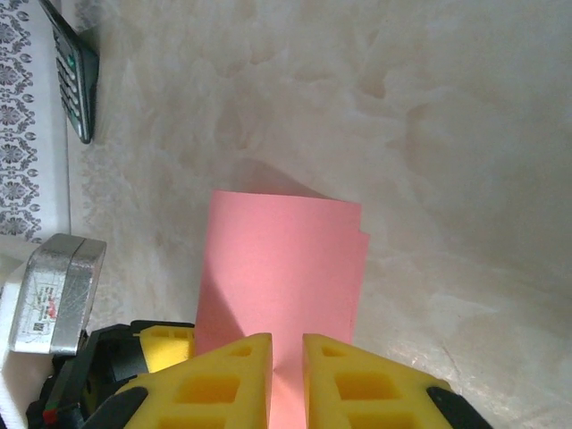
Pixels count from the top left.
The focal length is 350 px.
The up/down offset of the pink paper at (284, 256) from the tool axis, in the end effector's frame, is 2cm down.
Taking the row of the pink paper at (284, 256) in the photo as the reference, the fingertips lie below it.
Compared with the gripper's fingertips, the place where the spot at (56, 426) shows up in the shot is lower.
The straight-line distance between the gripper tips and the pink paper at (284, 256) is 8cm.
